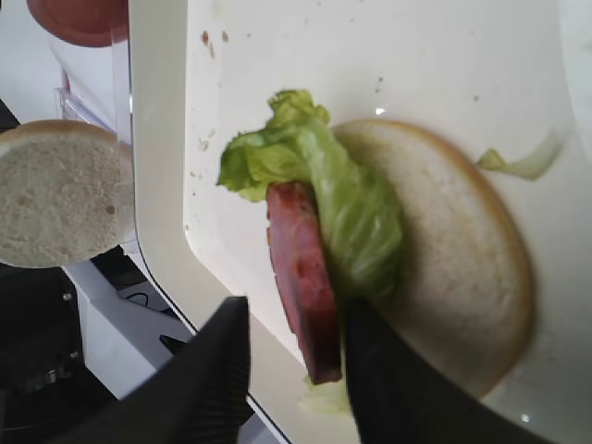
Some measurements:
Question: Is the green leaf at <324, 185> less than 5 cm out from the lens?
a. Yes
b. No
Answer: b

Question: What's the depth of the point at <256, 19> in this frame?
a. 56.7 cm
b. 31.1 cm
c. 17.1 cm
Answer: c

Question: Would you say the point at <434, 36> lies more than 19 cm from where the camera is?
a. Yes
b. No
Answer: b

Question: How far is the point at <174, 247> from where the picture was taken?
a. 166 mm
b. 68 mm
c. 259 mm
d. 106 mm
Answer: c

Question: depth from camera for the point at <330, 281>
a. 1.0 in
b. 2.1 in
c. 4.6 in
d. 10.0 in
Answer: c

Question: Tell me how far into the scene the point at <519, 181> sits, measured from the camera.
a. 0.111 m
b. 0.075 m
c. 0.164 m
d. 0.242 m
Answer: a

